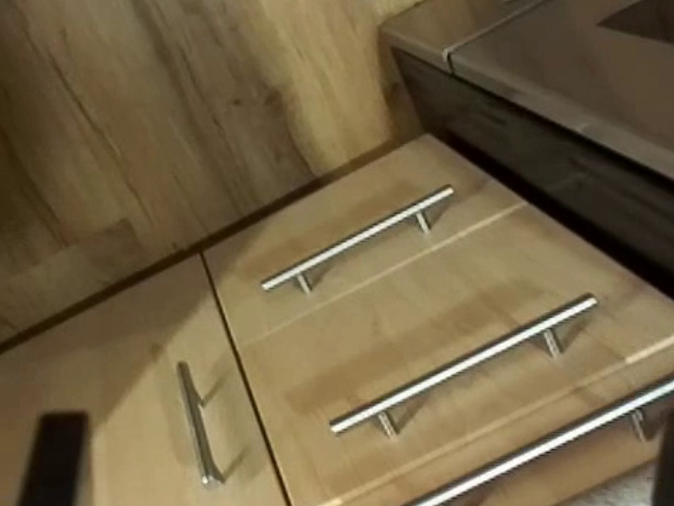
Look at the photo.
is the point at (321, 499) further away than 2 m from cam no
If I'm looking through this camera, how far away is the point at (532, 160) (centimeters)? 95.0 cm
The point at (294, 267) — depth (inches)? 41.3 in
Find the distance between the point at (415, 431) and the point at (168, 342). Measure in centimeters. 41.3 cm
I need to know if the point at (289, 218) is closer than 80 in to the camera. yes
